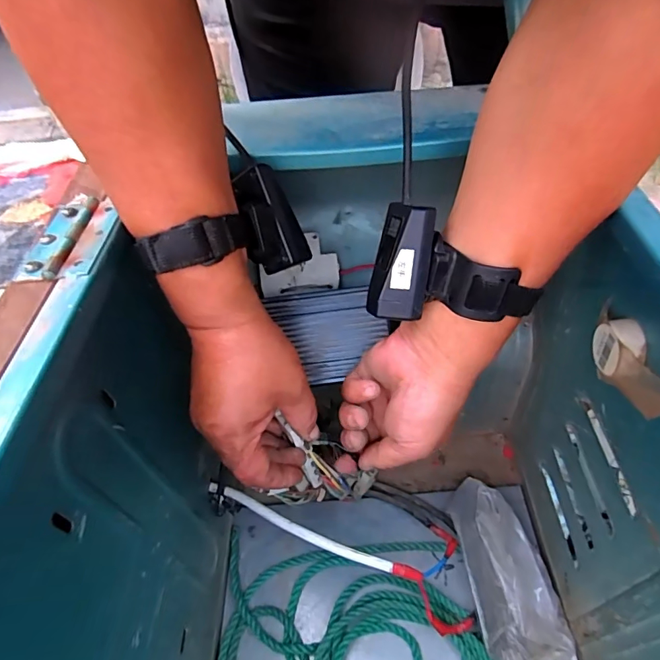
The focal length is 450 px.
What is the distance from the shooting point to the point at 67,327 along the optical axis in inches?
8.89

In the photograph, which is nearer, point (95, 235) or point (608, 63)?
point (608, 63)

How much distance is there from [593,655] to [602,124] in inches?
15.09

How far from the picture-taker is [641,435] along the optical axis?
266mm

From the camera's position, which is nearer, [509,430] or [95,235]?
[95,235]

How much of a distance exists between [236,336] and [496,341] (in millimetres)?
169

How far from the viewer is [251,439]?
301mm

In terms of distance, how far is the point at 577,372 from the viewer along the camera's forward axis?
34.9cm

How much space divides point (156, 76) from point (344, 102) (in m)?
0.18

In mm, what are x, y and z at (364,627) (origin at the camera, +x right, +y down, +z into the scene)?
(33, 277, 396)

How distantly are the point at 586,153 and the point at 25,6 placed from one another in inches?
10.42

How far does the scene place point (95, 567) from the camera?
0.25 meters

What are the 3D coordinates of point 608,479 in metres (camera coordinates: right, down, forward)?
(0.206, 0.111, 0.309)

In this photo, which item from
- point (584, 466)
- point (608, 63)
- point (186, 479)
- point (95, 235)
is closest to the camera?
point (608, 63)

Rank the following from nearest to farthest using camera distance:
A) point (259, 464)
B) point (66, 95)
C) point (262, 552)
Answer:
point (66, 95) < point (259, 464) < point (262, 552)

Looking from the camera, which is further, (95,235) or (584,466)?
(584,466)

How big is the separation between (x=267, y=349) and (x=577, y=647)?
35.8 cm

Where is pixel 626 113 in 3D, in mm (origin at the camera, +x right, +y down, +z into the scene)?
(139, -100, 208)

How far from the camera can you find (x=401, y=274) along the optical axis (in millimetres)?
275

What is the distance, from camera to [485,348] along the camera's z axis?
290mm

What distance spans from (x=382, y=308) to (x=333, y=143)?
0.445 feet

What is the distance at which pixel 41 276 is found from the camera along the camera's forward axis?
25.1 cm

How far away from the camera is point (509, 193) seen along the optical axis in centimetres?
25.0
